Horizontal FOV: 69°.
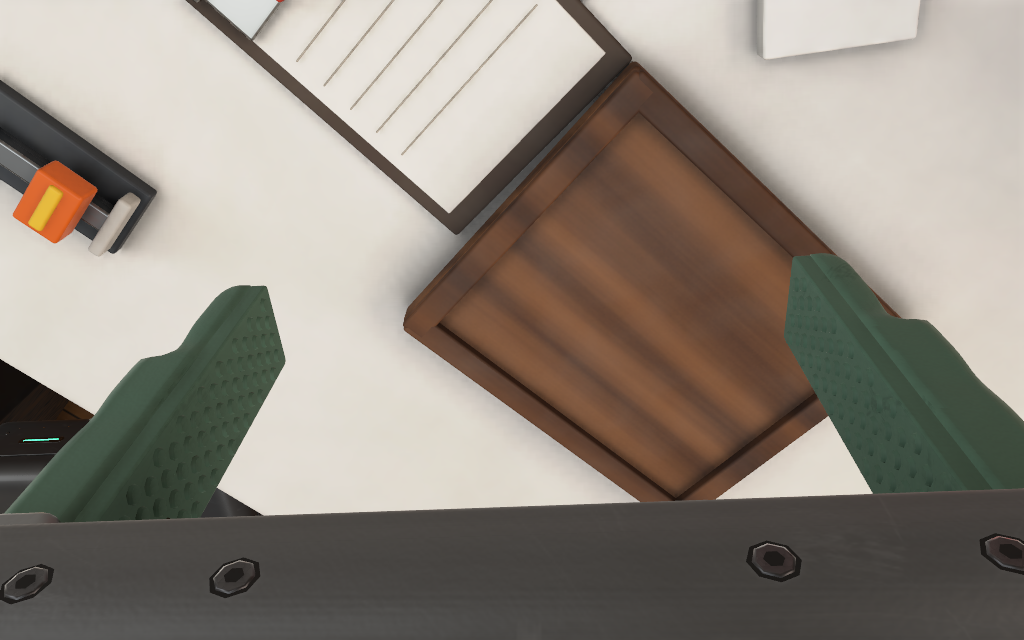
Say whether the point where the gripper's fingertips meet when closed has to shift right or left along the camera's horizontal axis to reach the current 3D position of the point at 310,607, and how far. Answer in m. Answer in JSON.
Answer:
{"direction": "left", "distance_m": 0.021}

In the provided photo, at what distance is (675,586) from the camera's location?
6.7 centimetres

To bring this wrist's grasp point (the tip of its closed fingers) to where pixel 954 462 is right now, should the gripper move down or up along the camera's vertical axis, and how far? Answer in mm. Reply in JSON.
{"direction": "down", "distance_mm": 20}

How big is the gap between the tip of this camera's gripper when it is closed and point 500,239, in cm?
25.9

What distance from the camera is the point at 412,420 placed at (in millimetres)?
516

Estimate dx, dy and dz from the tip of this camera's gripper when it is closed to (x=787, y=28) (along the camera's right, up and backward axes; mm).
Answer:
(133, 142, -208)

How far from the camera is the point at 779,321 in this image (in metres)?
0.447

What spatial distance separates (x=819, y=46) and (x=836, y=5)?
0.020m

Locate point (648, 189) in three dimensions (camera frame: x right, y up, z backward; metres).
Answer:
(0.075, 0.071, -0.411)

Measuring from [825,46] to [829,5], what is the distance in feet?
0.063

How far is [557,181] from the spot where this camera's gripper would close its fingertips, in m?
0.250

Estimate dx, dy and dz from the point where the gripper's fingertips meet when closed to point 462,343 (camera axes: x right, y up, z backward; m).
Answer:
(-0.033, -0.016, -0.292)

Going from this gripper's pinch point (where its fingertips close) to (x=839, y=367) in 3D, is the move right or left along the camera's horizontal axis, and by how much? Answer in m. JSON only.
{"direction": "right", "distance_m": 0.054}

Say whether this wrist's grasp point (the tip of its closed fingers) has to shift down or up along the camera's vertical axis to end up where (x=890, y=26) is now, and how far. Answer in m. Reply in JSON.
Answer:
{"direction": "up", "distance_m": 0.143}

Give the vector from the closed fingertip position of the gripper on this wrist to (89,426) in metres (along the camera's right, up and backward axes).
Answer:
(-0.070, -0.019, 0.045)

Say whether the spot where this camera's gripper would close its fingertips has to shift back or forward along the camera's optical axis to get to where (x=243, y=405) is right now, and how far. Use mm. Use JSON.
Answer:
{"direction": "back", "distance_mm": 18}

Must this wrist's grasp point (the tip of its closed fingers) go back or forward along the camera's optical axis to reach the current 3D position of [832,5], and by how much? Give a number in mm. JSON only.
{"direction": "forward", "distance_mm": 203}

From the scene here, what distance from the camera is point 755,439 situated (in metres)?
0.487

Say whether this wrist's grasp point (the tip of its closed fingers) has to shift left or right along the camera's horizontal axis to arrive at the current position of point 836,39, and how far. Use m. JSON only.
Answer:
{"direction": "right", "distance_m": 0.158}

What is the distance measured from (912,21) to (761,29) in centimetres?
7.2
